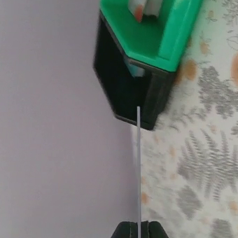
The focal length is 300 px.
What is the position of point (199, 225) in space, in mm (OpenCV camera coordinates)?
(122, 162, 444)

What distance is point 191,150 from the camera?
17.36 inches

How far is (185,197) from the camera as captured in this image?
473 mm

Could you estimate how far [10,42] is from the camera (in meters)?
0.608

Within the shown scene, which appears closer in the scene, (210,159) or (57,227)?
(210,159)

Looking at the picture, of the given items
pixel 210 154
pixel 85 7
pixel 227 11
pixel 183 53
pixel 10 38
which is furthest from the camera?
pixel 85 7

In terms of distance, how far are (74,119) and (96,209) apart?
213 mm

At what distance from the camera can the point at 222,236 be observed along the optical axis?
391mm

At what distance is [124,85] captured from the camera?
54.6 cm

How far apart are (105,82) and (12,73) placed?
199mm

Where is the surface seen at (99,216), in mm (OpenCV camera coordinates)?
(-44, 226, 690)

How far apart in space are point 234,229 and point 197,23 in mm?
268

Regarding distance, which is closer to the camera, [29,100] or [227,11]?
[227,11]

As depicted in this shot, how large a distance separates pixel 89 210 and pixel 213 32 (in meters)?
0.481

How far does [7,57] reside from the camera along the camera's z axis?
23.89 inches

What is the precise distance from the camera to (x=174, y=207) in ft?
1.682

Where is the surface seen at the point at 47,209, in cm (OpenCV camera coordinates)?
(-15.3, 19.3, 64.8)

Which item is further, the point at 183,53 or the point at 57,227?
the point at 57,227

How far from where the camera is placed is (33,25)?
0.621 m

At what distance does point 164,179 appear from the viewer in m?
0.538

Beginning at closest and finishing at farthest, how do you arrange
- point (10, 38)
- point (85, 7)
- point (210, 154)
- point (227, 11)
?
point (227, 11) → point (210, 154) → point (10, 38) → point (85, 7)

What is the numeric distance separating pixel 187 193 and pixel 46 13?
17.69 inches

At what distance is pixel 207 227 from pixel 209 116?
0.165m
